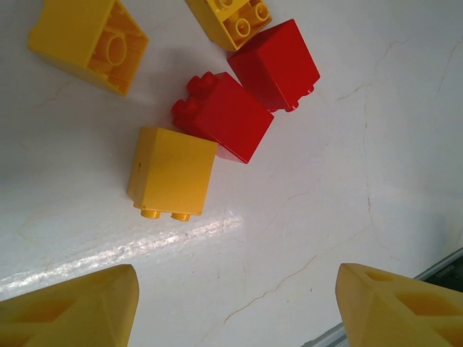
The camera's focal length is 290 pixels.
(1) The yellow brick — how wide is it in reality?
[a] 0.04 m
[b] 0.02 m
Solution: a
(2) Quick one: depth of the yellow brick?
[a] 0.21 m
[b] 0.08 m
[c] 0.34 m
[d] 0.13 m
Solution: d
